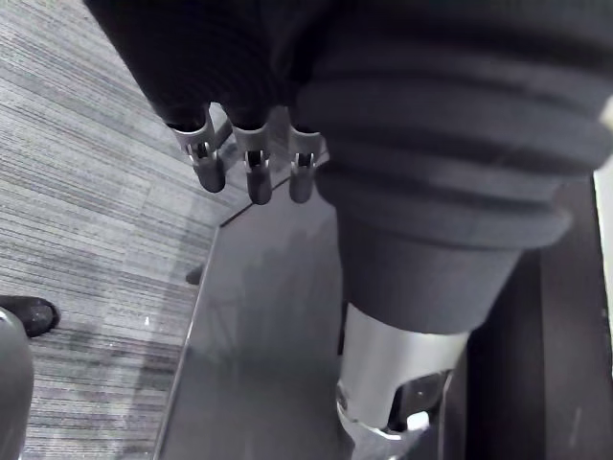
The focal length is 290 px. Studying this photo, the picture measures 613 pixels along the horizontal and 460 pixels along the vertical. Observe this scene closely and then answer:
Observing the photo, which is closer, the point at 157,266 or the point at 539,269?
the point at 539,269

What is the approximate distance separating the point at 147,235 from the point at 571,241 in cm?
66.0

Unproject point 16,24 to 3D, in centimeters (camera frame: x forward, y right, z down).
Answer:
(52.1, -55.8, -40.4)

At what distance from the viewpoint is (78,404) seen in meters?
0.498

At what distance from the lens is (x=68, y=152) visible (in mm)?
537

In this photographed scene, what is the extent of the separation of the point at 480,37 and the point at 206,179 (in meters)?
0.135

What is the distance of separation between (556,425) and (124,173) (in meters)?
0.704

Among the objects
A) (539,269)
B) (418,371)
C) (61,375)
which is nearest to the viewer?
(418,371)

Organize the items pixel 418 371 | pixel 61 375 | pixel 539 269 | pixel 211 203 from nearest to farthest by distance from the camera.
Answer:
1. pixel 418 371
2. pixel 539 269
3. pixel 61 375
4. pixel 211 203

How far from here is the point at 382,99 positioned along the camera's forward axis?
43mm

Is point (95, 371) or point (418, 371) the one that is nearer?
point (418, 371)

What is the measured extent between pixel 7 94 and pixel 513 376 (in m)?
0.786

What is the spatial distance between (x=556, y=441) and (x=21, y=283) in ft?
2.220

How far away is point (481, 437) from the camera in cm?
8.8

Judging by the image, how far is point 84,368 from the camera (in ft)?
1.675

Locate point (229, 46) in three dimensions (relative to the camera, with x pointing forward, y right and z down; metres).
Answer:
(0.052, -0.015, -0.034)

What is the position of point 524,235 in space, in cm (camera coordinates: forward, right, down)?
(4.8, 3.5, -0.1)

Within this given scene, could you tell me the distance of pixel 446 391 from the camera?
0.097m

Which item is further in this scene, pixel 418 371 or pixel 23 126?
pixel 23 126

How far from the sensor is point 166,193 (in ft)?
2.063

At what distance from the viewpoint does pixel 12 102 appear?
1.644ft

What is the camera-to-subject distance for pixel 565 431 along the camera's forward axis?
2.88 inches

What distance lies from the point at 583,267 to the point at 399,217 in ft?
0.224
